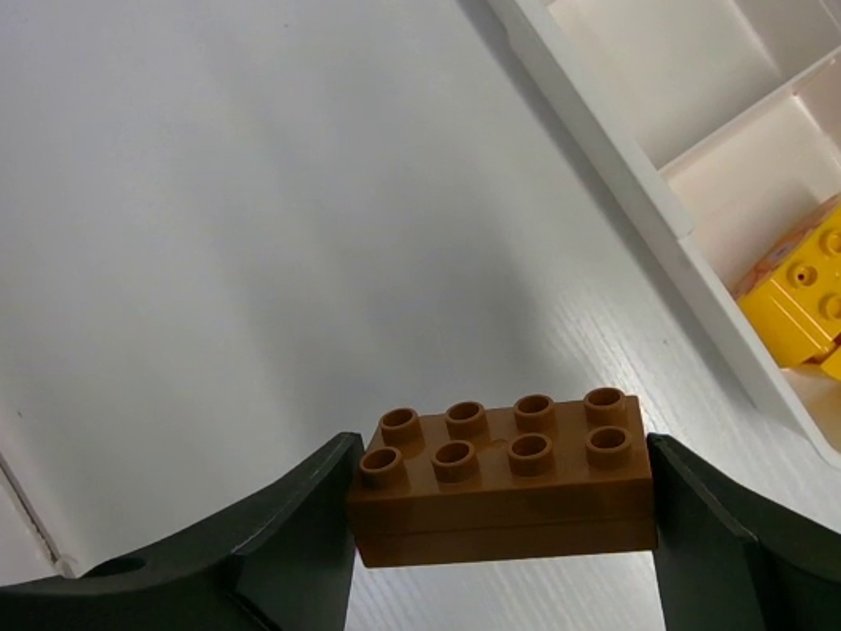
Operator: A shout from the camera bounces off each object. Which of the yellow legos or the brown lego at (501,476) sends its echo back quicker?
[a] the brown lego
[b] the yellow legos
Robot: a
Operator: Someone behind the camera is looking at the brown lego at (501,476). Which way should they turn their head to see the yellow legos, right or left?
[a] right
[b] left
Robot: a
Operator: To check whether a tray fits between them, you run a ruler from the yellow legos toward the brown lego at (501,476). Which way in the picture does it point, left or right?
[a] right
[b] left
Robot: b
Operator: If they were matching objects, which would take up more pixels in this wrist-camera shot, the yellow legos or the brown lego at (501,476)?
[a] the yellow legos
[b] the brown lego
Robot: b
